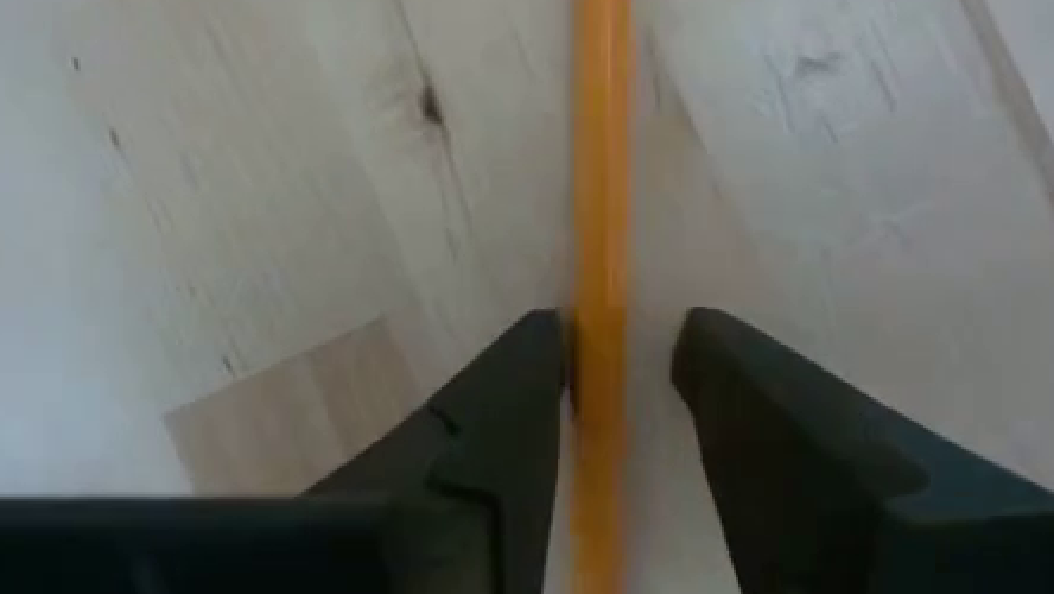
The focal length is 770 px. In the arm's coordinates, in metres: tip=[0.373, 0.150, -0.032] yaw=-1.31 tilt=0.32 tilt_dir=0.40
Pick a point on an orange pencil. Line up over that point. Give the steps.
Orange pencil: at (604, 58)
Spot straight below the gripper: (630, 338)
Error right in the image ≈ -0.005 m
Error up in the image ≈ 0.036 m
Image right, in the arm's axes = (cos(yaw), sin(yaw)) = (cos(-1.31), sin(-1.31)) = (0.258, -0.966)
Image up, in the arm's axes = (-sin(yaw), cos(yaw)) = (0.966, 0.258)
Move = error right × image right + error up × image up = -0.005 × (0.258, -0.966) + 0.036 × (0.966, 0.258) = (0.033, 0.014) m
Target = tip + move = (0.373, 0.150) + (0.033, 0.014) = (0.406, 0.164) m
Length of the move = √(0.033² + 0.014²) = 0.036 m
Lined up to begin with (within 0.02 m)? 0.036 ≥ 0.02, so no
